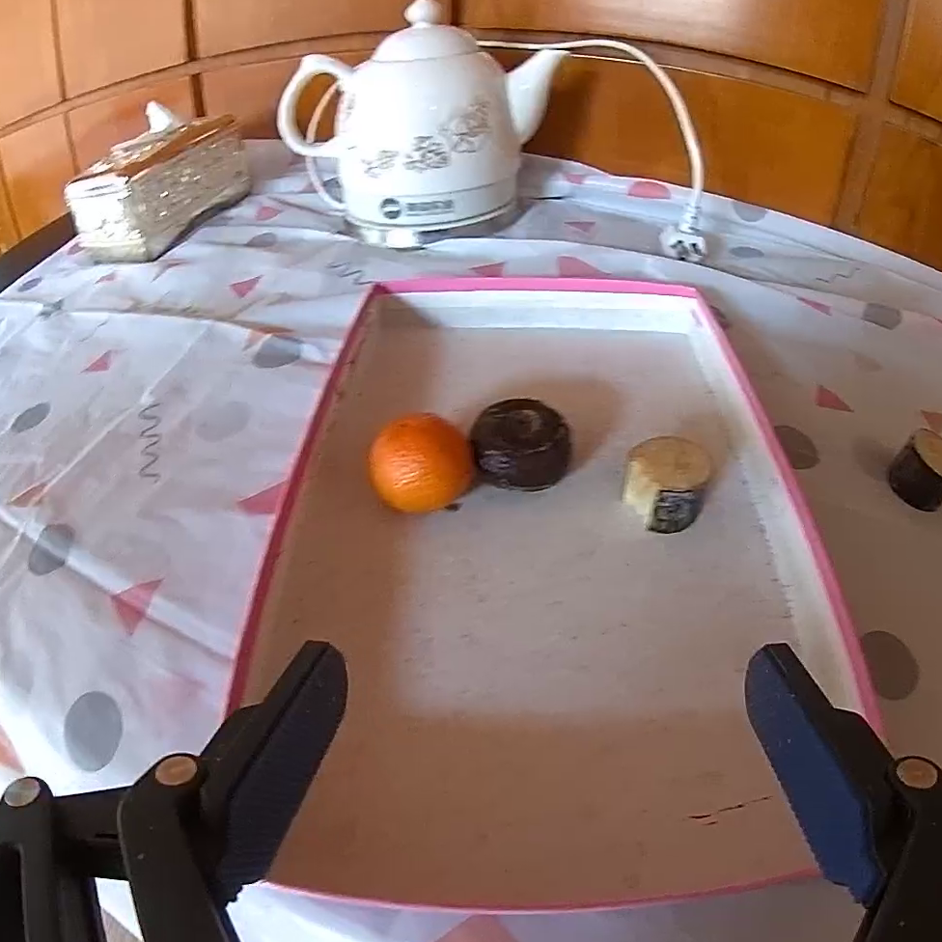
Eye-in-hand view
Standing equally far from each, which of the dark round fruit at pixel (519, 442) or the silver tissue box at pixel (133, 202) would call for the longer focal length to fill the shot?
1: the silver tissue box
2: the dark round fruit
2: the dark round fruit
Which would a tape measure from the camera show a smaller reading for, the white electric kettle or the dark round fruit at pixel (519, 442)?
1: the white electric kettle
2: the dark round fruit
2: the dark round fruit
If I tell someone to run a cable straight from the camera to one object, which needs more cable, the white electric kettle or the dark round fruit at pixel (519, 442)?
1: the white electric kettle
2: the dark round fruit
1: the white electric kettle
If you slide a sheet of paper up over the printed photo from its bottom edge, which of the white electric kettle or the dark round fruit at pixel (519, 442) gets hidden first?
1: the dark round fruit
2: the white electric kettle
1: the dark round fruit
